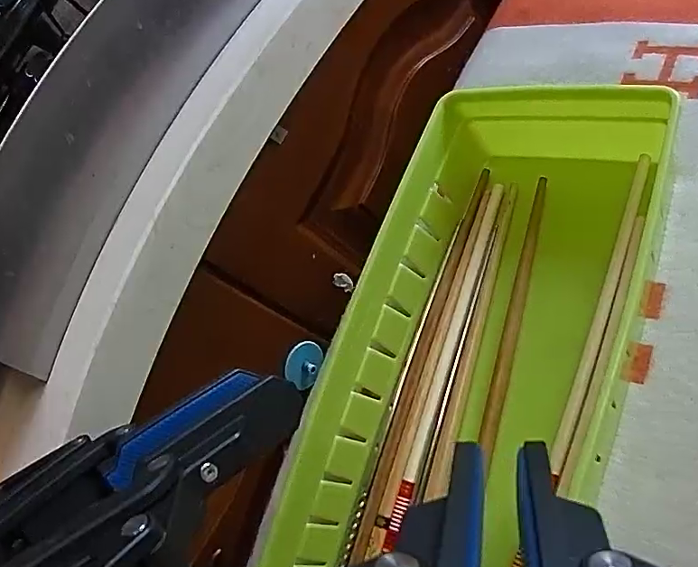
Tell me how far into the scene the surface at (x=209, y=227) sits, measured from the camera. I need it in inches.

12.0 in.

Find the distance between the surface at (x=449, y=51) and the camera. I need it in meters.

0.446 m.

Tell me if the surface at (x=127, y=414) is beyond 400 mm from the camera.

No.

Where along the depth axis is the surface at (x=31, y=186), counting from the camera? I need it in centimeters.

27.7 cm.

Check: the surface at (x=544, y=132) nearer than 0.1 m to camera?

No.

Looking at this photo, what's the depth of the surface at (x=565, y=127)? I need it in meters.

0.237 m.

